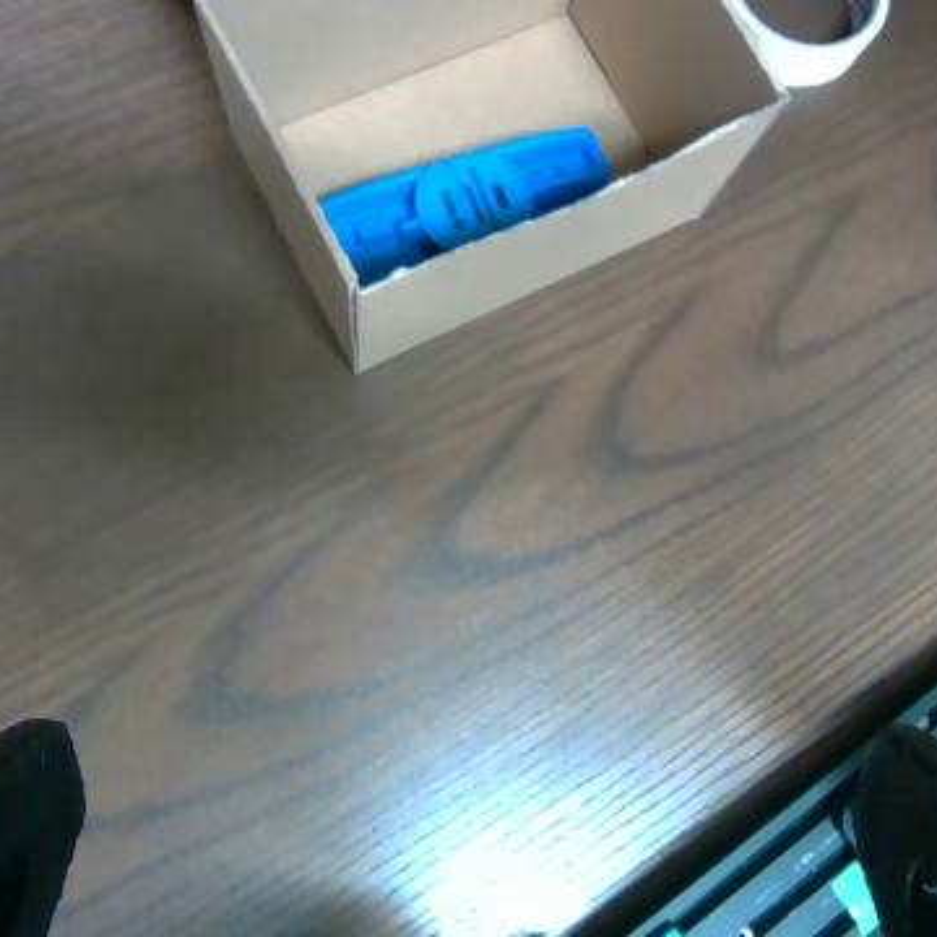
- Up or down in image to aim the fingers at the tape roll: Up
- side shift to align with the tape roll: 174 mm to the right
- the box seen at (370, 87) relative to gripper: 47 mm to the left, 59 mm up and 387 mm forward
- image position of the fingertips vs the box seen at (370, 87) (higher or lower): Lower
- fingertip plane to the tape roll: 406 mm
